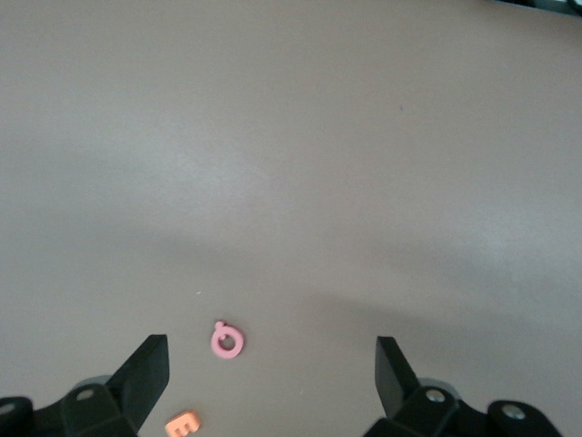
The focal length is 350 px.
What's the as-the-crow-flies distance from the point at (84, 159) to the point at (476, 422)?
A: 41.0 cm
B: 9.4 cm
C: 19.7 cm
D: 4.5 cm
A
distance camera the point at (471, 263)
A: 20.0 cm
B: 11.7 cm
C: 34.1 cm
C
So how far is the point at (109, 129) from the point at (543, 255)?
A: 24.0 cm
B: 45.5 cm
B
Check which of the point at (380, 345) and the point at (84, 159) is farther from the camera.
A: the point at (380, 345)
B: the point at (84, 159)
B
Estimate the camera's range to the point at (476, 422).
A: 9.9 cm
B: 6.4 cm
A
